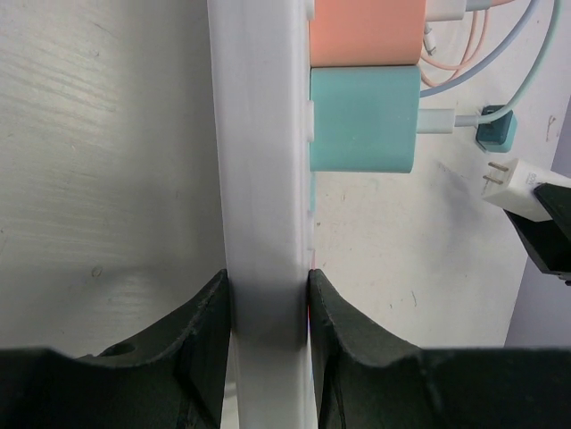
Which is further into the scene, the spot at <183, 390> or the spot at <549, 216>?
The spot at <549, 216>.
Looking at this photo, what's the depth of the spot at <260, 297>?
12.5 cm.
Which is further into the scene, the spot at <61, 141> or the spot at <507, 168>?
The spot at <507, 168>.
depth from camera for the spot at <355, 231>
26.0 cm.
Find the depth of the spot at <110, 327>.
15.1 cm.
